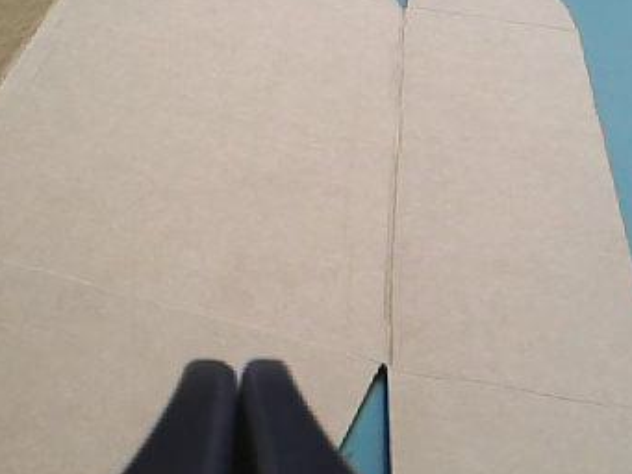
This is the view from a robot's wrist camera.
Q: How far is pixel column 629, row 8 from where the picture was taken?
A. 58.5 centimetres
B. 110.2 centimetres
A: A. 58.5 centimetres
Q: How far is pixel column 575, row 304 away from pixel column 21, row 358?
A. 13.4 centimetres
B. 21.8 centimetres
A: B. 21.8 centimetres
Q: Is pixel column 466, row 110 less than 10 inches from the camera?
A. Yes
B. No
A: B. No
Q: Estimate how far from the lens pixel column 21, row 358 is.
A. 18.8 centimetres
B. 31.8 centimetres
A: B. 31.8 centimetres
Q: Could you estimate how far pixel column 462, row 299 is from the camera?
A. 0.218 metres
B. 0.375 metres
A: B. 0.375 metres
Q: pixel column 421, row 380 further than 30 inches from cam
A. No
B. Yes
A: A. No
